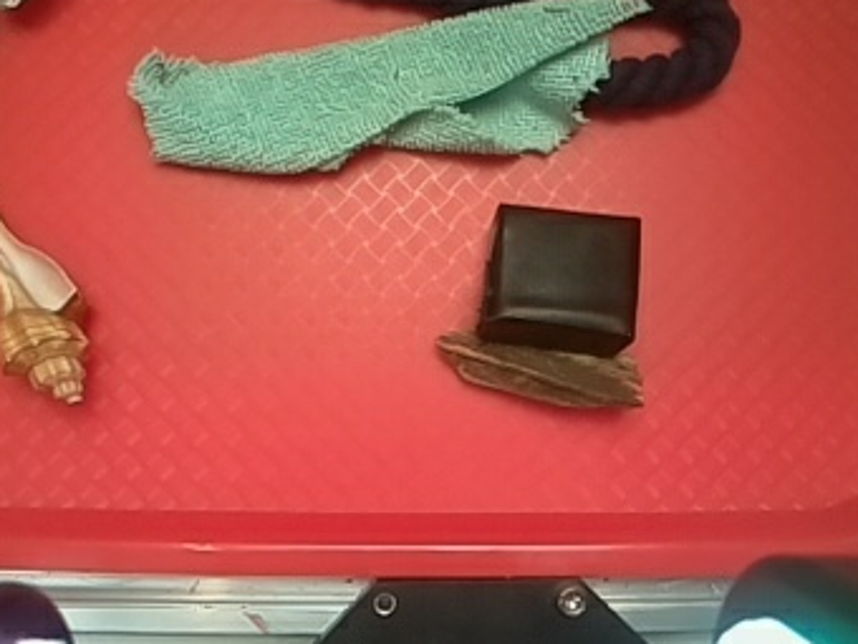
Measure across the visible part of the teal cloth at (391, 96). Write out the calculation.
Physical size ≈ 17.4 cm
Edge pixels: (146, 133), (608, 65)
Size in pixels = sqrt((608 - 146)^2 + (133 - 65)^2) = 467 px
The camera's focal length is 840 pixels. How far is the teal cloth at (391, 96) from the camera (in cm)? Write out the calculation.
Distance = focal length * physical size / size in pixels = 840 * 17.4 / 467 = 31.3 cm
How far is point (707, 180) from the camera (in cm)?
31.6
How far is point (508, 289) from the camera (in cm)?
27.8
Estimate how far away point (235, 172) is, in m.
0.317
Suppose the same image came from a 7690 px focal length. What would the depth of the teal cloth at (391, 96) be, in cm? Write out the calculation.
Distance = focal length * physical size / size in pixels = 7690 * 17.4 / 467 = 286.5 cm
